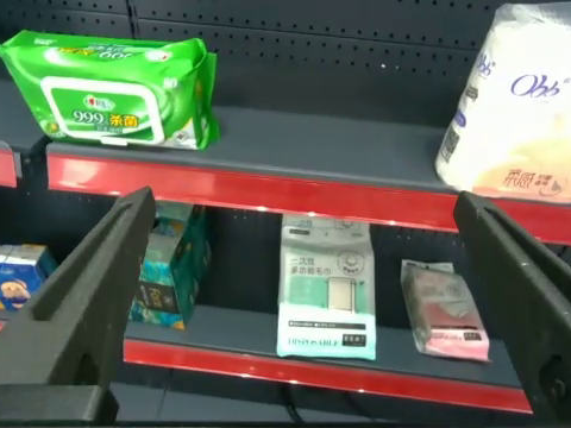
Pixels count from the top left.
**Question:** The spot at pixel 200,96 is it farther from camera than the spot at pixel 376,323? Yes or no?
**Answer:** no

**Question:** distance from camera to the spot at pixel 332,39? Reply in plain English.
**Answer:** That's 59.0 cm.

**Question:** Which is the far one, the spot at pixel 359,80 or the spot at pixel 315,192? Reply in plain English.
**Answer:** The farther one is the spot at pixel 359,80.

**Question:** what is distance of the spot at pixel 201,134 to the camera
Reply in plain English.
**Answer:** 42.7 cm from the camera.

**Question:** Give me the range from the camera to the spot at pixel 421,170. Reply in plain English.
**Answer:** It's about 43.5 cm away.

